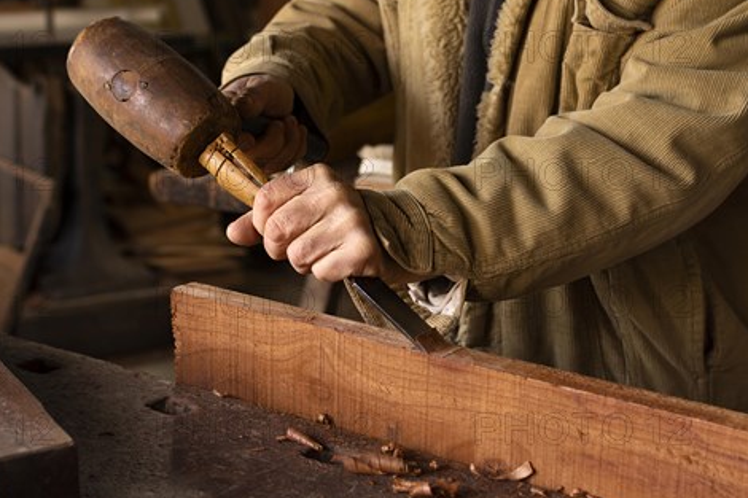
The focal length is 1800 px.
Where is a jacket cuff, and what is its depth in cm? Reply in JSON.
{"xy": [401, 228], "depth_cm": 170.6}
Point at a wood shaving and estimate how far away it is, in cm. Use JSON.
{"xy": [373, 463], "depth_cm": 169.1}
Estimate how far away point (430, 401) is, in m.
1.723
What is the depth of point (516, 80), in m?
2.014
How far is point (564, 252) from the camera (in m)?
1.778
